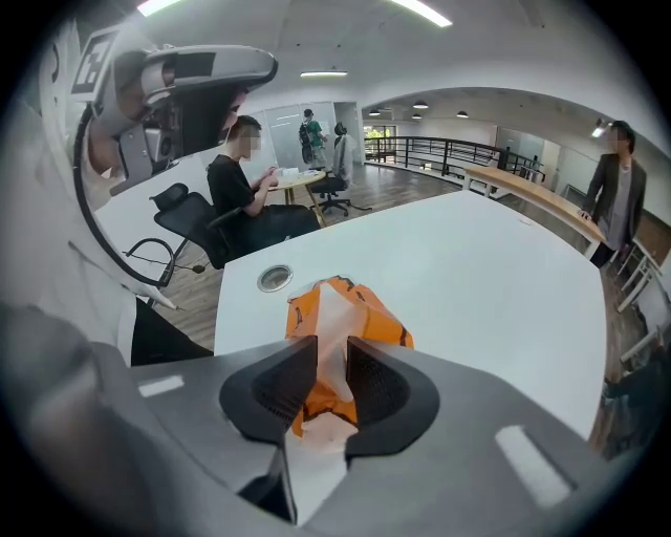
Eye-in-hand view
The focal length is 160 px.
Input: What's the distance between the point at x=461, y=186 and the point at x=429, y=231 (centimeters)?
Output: 349.7
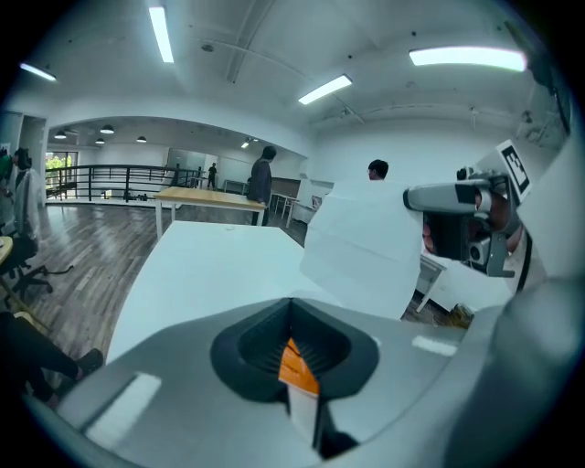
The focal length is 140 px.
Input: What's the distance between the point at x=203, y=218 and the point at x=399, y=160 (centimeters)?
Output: 376.6
